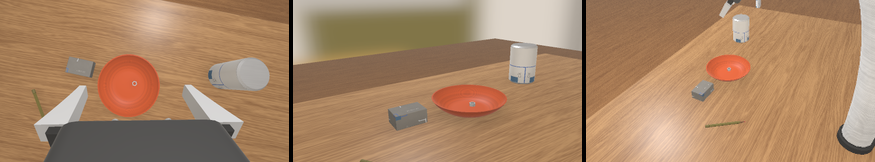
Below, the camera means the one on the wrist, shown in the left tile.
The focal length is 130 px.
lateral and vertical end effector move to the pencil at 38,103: Left: 250 mm; down: 167 mm.
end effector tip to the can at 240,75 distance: 277 mm.
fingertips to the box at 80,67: 259 mm.
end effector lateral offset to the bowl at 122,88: Left: 19 mm.
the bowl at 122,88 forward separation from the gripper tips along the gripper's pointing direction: 201 mm.
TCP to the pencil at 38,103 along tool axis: 175 mm.
